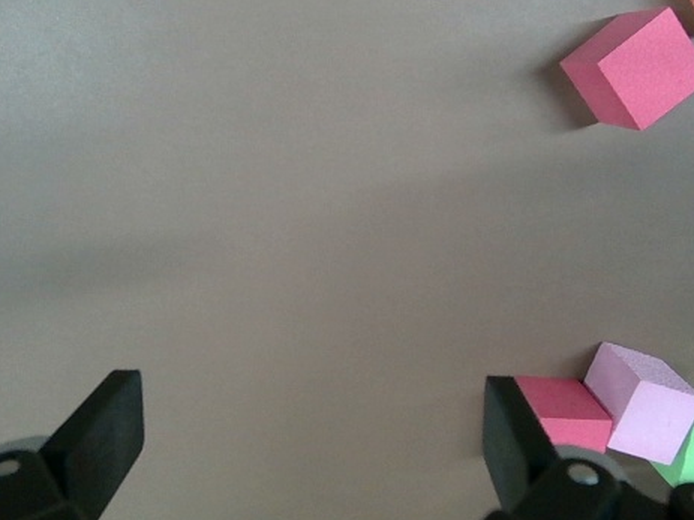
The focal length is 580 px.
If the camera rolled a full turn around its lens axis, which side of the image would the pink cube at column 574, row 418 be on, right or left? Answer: right
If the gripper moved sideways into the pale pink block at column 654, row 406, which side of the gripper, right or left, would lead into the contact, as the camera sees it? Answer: right
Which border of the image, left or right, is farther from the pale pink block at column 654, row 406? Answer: left
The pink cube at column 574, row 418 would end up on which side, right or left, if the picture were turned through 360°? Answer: right
